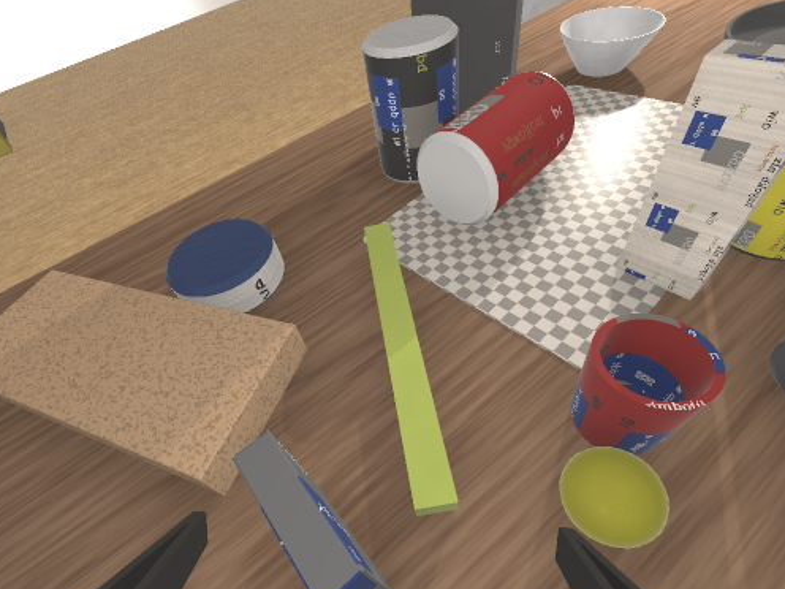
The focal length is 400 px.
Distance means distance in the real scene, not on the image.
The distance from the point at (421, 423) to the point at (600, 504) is 9 cm.
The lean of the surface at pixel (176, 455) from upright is 90 deg.
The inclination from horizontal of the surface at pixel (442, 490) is 0 deg.
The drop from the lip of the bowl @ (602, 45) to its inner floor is 4 cm.
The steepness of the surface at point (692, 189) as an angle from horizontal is 90 deg.
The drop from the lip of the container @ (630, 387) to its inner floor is 5 cm.
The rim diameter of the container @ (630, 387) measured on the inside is 4 cm.
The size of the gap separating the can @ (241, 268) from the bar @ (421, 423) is 7 cm.
